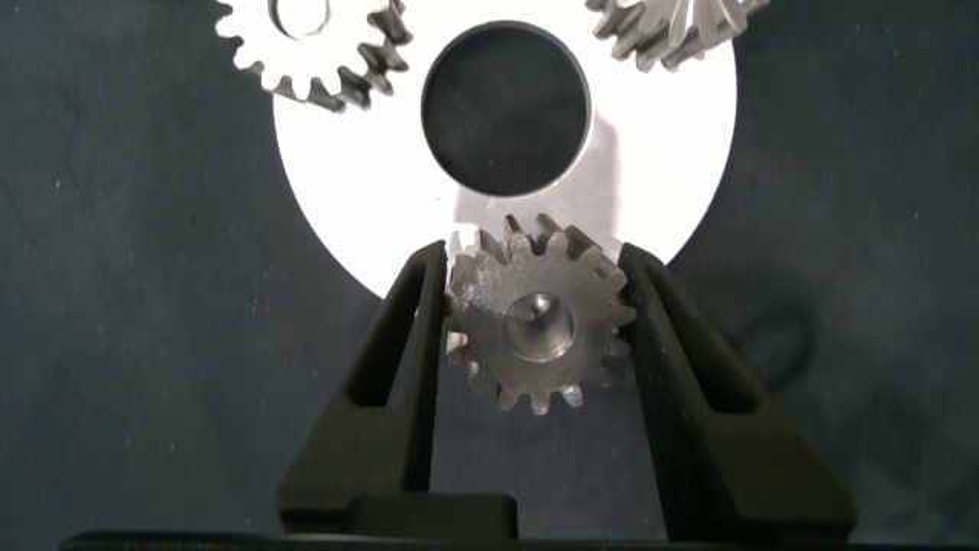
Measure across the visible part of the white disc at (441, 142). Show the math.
Physical span ≈ 14.0 cm
Edges: (283, 162), (734, 106)
Span in the image = sqrt((734 - 283)^2 + (162 - 106)^2) = 454 px
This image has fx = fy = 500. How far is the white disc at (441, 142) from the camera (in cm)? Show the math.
Depth = focal length * physical span / span in the image = 500 * 14.0 / 454 = 15.4 cm
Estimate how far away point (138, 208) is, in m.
0.159
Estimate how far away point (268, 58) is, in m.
0.120
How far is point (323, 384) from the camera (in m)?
0.172
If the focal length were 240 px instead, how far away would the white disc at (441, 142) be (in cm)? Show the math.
Depth = focal length * physical span / span in the image = 240 * 14.0 / 454 = 7.4 cm
